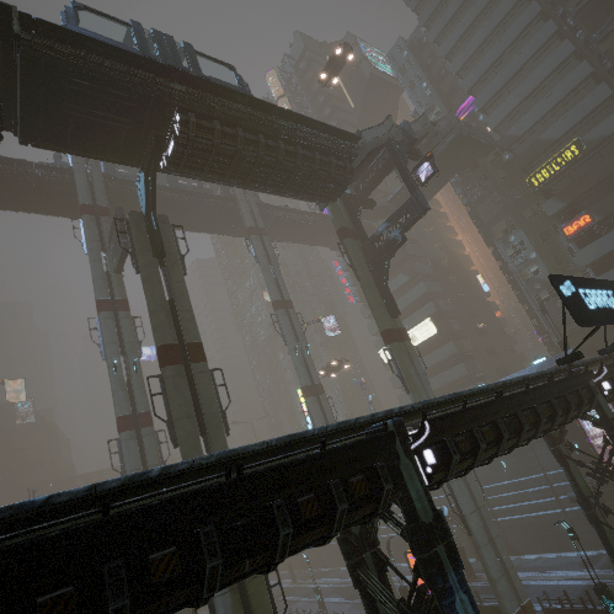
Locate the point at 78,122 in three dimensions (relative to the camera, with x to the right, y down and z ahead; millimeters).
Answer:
(-10381, -8282, 18560)

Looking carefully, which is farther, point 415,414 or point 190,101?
point 190,101

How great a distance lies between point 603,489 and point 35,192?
5122 centimetres

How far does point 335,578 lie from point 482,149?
5238 centimetres

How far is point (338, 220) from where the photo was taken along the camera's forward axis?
31603 millimetres

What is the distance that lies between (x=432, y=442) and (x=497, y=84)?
4687cm

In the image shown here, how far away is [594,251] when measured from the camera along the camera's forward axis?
37.1 m

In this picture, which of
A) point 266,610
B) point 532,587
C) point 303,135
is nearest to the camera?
point 266,610

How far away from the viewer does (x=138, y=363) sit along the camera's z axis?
27.8m

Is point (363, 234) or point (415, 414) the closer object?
point (415, 414)

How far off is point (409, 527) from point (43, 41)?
20.9m

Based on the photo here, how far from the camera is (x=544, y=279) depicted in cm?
4167

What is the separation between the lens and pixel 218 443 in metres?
17.1

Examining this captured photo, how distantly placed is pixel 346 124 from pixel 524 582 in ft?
212

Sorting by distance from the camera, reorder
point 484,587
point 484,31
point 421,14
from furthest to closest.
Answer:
point 421,14
point 484,31
point 484,587

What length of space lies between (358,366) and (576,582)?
55.4 metres

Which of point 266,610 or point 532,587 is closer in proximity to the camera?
point 266,610

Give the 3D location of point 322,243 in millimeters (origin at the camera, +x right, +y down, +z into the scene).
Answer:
(2291, -8910, 57299)

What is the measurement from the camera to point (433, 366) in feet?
176

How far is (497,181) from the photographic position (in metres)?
47.3

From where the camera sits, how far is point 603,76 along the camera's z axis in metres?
39.7

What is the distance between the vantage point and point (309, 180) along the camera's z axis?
82.0 feet

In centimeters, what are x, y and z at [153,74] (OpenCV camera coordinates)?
(-688, -1030, 1853)
